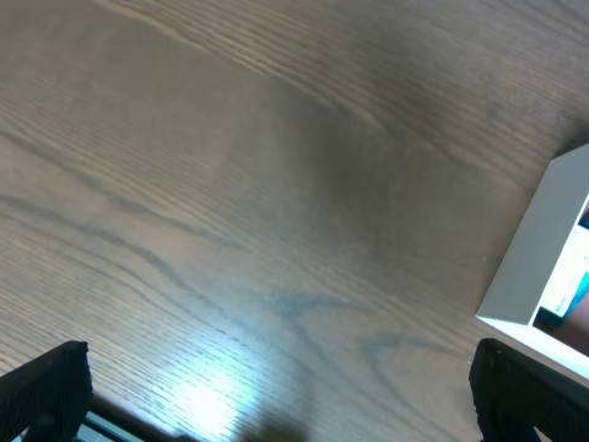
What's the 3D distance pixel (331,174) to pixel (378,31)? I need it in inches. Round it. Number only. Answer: 7
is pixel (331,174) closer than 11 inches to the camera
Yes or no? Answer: No.
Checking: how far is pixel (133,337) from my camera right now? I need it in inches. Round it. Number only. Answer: 16
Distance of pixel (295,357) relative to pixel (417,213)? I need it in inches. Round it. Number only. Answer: 8
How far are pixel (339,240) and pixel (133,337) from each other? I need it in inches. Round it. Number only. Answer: 9
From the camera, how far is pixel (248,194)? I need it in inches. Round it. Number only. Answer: 17
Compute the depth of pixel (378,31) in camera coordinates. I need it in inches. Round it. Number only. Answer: 18
